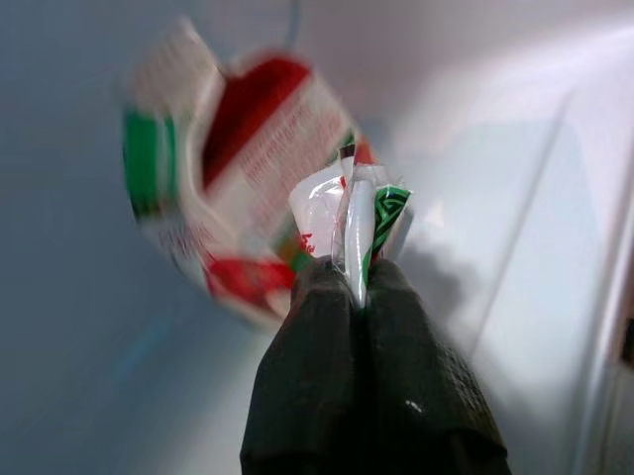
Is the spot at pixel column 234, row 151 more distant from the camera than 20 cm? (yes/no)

No

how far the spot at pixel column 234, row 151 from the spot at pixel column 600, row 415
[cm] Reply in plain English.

The distance separating the spot at pixel column 234, row 151 and the spot at pixel column 600, row 415 is roughly 13.2 cm.

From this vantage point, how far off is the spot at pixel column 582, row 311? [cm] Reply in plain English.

The distance from the camera to the spot at pixel column 582, row 311 comes out to 11.9 cm.

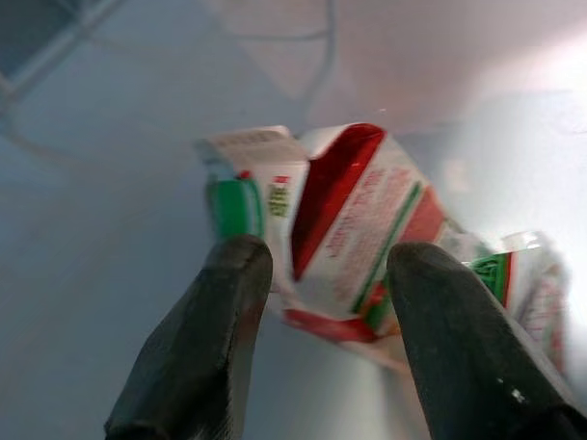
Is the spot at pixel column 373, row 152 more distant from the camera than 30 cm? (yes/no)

No

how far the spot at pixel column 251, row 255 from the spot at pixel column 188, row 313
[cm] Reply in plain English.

The distance separating the spot at pixel column 251, row 255 and the spot at pixel column 188, row 313 is roughly 2.3 cm.

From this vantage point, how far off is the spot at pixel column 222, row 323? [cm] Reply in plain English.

The distance from the camera to the spot at pixel column 222, row 323 comes out to 6.5 cm.

